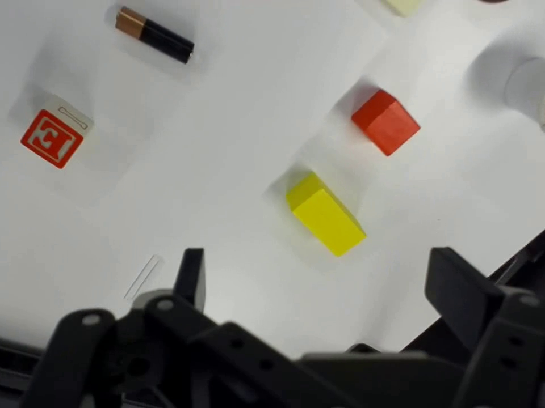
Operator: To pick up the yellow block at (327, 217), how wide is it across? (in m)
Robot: Approximately 0.030 m.
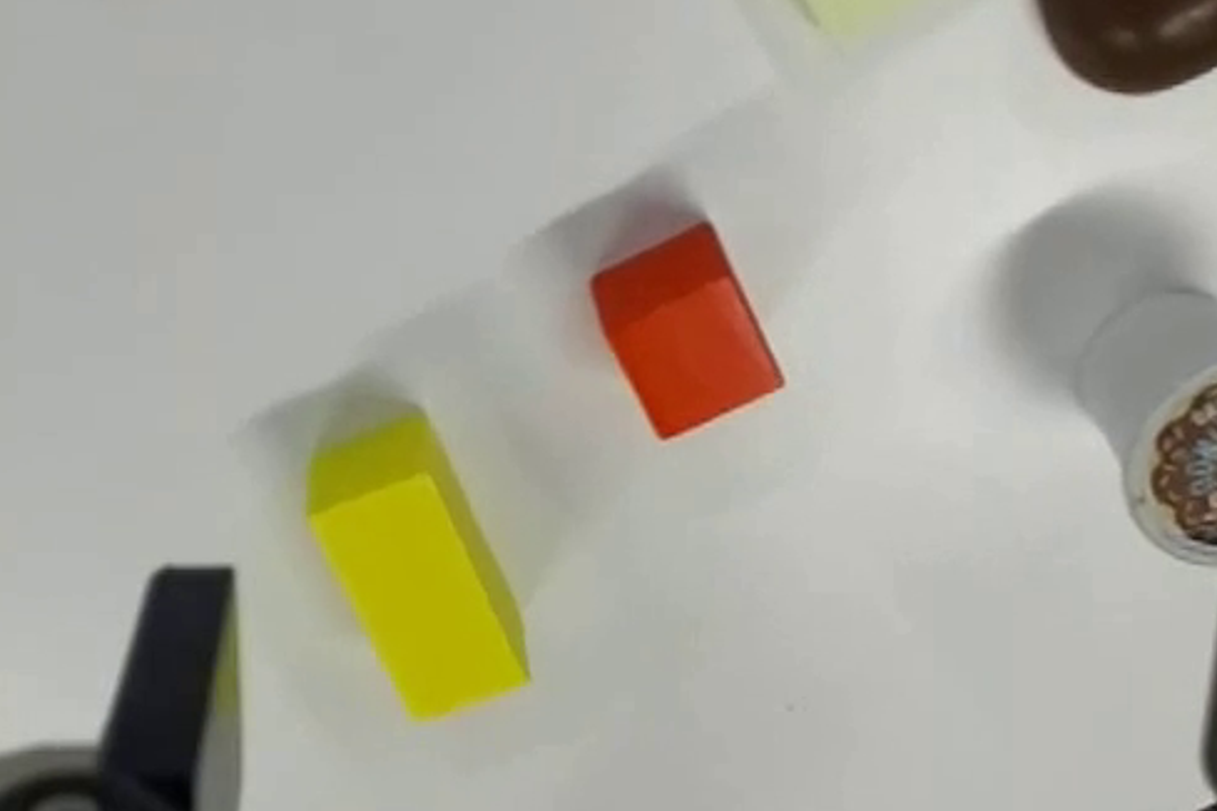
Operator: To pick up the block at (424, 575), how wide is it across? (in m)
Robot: Approximately 0.034 m.
